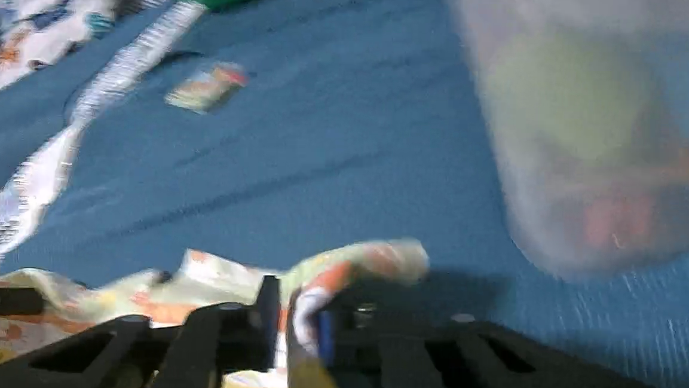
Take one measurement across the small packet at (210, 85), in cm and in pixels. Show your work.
Real size ≈ 7.0 cm
Edges: (178, 107), (239, 68)
Size in pixels = √((239 − 178)² + (107 − 68)²) = 72 px
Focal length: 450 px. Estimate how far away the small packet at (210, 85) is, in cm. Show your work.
Distance = focal length × real size / size in pixels = 450 × 7.0 / 72 = 43.8 cm
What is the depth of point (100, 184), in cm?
36.5
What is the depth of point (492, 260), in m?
0.179
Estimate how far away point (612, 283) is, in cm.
14.6
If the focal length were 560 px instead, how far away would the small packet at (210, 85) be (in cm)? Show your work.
Distance = focal length × real size / size in pixels = 560 × 7.0 / 72 = 54.4 cm
